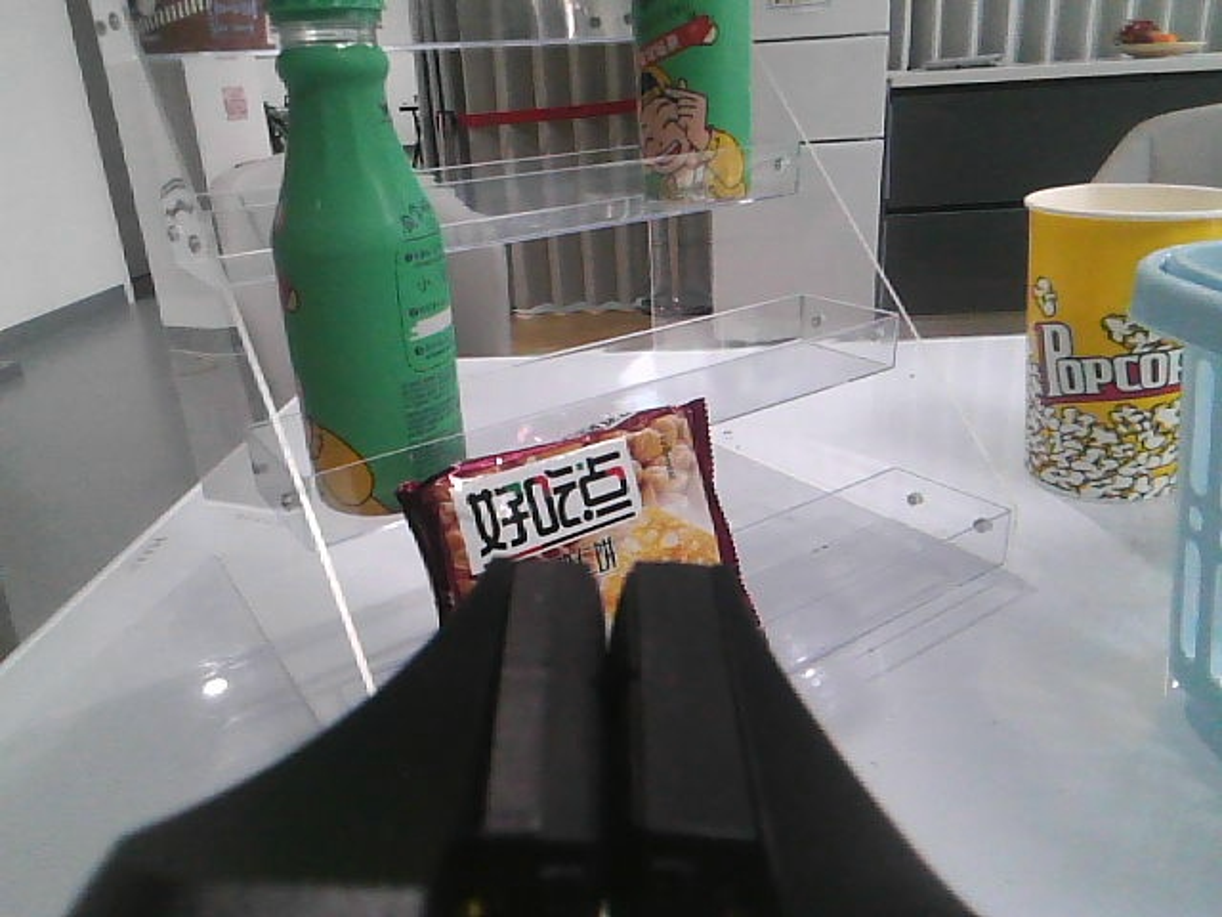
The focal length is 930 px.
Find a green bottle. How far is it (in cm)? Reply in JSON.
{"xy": [365, 287], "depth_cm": 35.8}
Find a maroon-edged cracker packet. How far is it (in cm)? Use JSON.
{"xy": [575, 501], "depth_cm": 37.7}
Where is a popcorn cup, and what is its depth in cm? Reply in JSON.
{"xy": [1117, 335], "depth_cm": 53.8}
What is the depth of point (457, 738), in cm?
7.5
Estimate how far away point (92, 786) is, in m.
0.40
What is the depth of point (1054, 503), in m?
0.59
